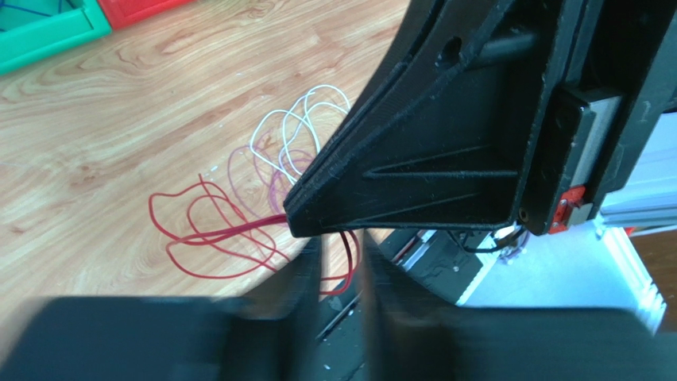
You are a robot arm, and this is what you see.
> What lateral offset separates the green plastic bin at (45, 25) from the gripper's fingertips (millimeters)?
277mm left
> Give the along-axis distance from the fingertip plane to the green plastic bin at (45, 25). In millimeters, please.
236mm
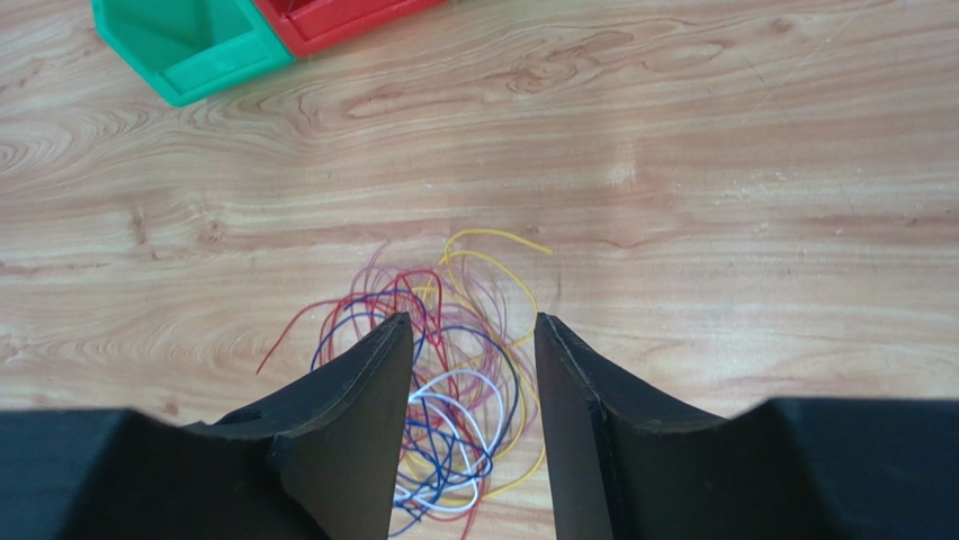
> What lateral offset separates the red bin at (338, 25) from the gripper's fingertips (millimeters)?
91mm left
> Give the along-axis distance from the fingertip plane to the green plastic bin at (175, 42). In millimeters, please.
296mm
